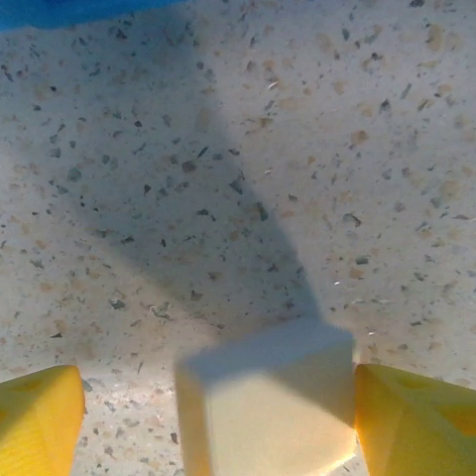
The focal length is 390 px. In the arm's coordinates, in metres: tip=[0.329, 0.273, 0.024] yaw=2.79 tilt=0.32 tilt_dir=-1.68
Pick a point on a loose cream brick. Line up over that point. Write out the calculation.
Loose cream brick: pixel (269, 402)
Going straight down, the gripper lands at: (216, 386)
Offset right in the picture ≈ 0.012 m
Offset up in the picture ≈ 0.001 m
Picture right, in the arm's axes = (cos(yaw), sin(yaw)) = (cos(2.79), sin(2.79)) = (-0.939, 0.344)
Picture up, in the arm's axes = (-sin(yaw), cos(yaw)) = (-0.344, -0.939)
Move = offset right × picture right + offset up × picture up = 0.012 × (-0.939, 0.344) + 0.001 × (-0.344, -0.939) = (-0.012, 0.003) m
Goal = tip + move = (0.329, 0.273) + (-0.012, 0.003) = (0.317, 0.276) m
Distance to move = √((-0.012)² + 0.003²) = 0.012 m
Lined up already (within 0.02 m)? 0.012 < 0.02, so yes
